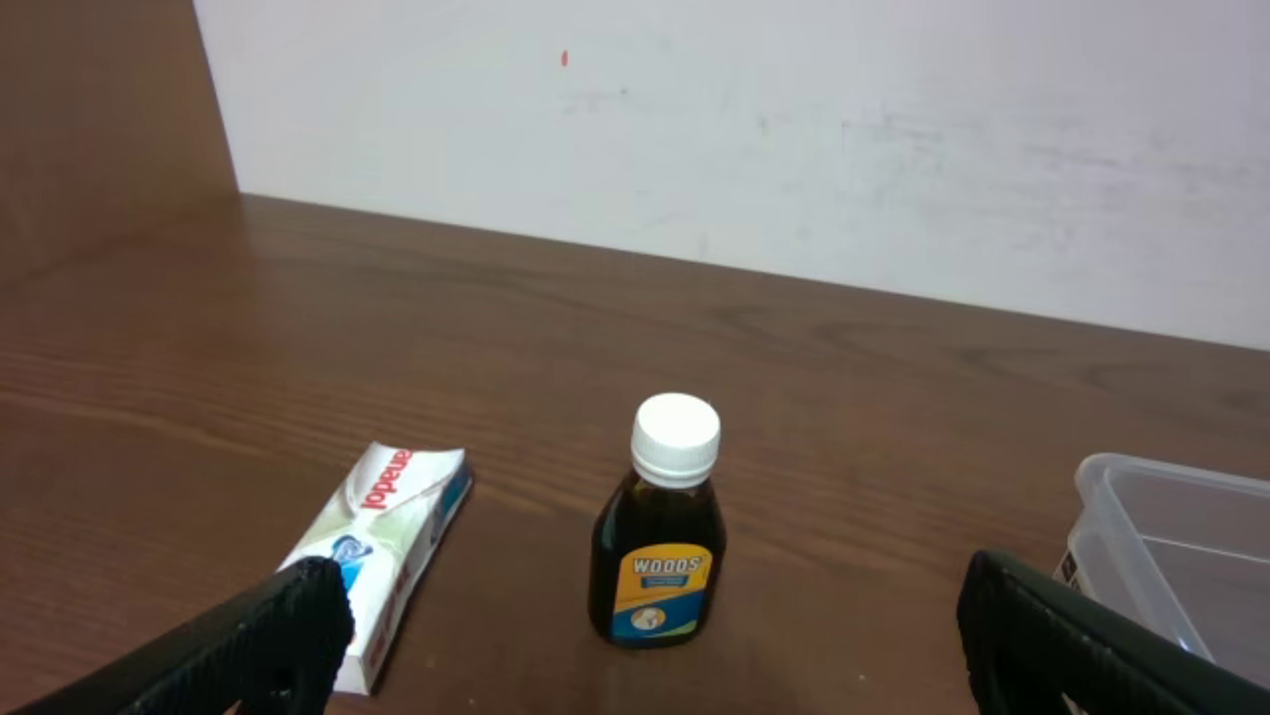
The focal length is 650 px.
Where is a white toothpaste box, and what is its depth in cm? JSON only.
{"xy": [378, 529], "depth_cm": 26.9}
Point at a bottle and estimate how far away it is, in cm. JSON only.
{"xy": [659, 539], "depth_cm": 23.2}
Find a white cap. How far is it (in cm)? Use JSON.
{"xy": [677, 418], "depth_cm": 22.1}
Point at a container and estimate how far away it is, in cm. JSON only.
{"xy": [1197, 507], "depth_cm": 24.0}
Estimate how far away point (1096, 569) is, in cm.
22.8
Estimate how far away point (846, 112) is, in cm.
52.2
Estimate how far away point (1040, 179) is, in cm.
52.0
